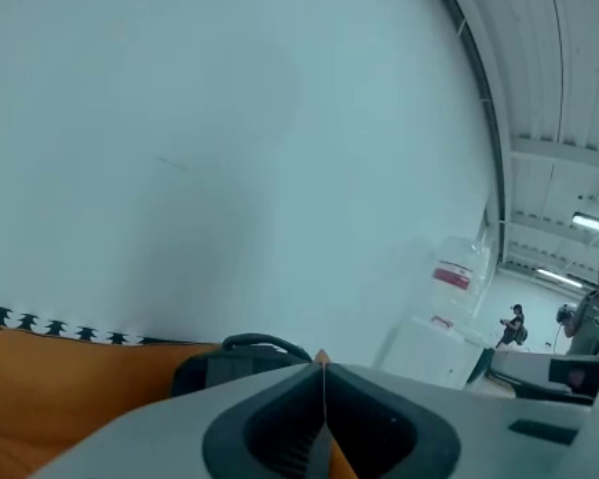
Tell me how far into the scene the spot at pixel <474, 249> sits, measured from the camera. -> around 81.1 centimetres
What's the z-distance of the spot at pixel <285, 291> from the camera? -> around 58.8 centimetres
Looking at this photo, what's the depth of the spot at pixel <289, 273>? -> around 58.4 centimetres
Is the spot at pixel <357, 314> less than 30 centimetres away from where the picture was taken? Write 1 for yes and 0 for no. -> 0
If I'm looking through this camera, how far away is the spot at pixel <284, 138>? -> around 49.4 centimetres
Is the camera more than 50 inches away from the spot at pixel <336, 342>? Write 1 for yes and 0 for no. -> 0
